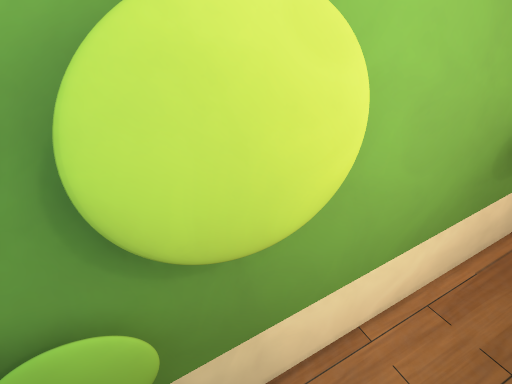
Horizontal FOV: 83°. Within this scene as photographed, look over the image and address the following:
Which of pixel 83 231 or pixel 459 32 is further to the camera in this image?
pixel 459 32

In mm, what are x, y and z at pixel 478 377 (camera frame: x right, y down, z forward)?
(922, 769, 1192)

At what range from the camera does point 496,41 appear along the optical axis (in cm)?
90.6

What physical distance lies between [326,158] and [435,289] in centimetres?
138.0

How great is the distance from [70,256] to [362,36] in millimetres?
846

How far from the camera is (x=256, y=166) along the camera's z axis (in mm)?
553

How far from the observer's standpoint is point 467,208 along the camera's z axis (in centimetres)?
128.0

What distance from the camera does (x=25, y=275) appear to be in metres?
0.60

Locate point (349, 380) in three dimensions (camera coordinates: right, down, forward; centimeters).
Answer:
(41.3, 83.2, 126.9)

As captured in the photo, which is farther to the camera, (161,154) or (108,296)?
(108,296)

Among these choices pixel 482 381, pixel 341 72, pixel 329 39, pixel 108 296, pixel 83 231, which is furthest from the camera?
pixel 482 381

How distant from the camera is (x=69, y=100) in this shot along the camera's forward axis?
40.3cm

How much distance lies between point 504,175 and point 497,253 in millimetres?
647

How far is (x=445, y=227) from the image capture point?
1.27 meters

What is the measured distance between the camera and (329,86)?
554mm

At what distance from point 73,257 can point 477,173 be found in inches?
57.03

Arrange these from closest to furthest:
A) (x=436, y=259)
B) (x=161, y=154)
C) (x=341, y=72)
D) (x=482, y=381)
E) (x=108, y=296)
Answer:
(x=161, y=154)
(x=341, y=72)
(x=108, y=296)
(x=482, y=381)
(x=436, y=259)

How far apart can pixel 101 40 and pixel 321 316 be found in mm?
1273

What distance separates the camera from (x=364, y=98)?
616 millimetres

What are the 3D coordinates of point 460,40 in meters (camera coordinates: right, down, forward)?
(0.598, -0.443, 0.841)

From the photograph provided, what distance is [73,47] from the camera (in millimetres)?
482

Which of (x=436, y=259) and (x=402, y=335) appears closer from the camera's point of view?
(x=402, y=335)

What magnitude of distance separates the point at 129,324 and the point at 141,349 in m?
0.14
